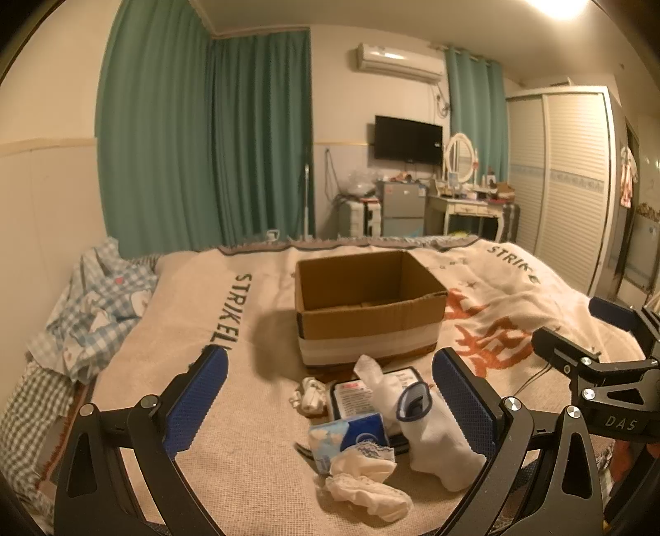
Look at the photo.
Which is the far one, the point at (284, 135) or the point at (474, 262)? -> the point at (284, 135)
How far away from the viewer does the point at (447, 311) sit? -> approx. 47.4 centimeters
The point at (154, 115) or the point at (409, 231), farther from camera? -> the point at (409, 231)
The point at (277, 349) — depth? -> approx. 39.8 centimeters
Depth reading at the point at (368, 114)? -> approx. 196.0 centimeters
